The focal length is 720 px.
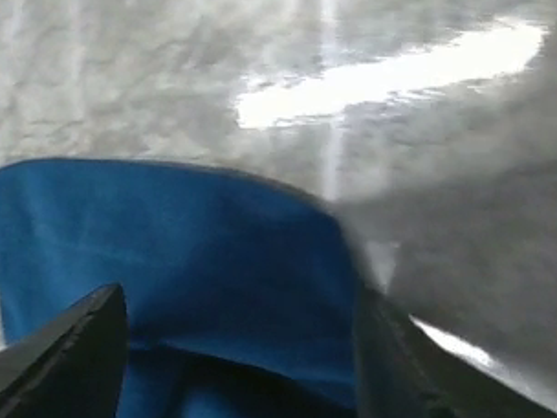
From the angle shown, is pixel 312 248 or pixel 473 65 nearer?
pixel 473 65

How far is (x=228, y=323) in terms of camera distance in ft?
0.574

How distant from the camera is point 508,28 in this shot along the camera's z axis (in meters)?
0.125

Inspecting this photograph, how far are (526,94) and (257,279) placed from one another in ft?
0.242

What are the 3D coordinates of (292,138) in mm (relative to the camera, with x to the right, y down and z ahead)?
(3, -15, 156)

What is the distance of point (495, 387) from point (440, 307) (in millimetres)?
55

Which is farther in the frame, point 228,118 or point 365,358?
point 228,118

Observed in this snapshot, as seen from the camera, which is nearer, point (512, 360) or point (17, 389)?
point (17, 389)

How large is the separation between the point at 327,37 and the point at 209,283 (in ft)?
0.219

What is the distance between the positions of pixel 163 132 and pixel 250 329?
52 millimetres

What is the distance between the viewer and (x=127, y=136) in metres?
0.185

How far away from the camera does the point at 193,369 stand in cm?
18.7

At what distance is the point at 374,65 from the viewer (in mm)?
141

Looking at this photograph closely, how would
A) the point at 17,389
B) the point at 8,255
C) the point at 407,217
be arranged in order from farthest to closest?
the point at 8,255
the point at 407,217
the point at 17,389

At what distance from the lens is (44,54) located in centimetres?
19.3

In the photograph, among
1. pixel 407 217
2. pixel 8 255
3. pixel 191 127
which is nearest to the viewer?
pixel 407 217

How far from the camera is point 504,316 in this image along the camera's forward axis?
5.52 inches

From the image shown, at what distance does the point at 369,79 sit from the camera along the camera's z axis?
142mm

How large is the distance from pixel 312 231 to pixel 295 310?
2.0 centimetres

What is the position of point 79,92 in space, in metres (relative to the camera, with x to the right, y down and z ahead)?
(-0.053, -0.031, 0.190)

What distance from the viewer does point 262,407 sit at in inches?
7.00

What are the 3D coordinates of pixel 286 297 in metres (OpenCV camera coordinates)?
(0.002, 0.020, 0.165)

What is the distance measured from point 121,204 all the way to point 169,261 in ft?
0.070
